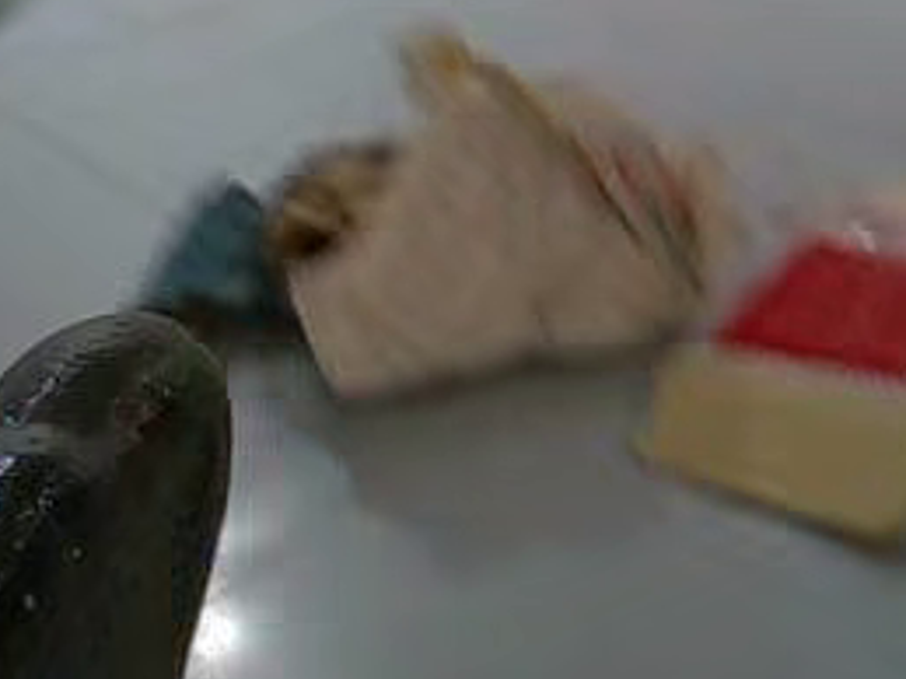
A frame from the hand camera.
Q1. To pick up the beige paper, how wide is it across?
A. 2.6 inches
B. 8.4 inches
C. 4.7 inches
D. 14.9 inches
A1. C

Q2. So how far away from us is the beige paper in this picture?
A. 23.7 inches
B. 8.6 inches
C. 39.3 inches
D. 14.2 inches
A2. D

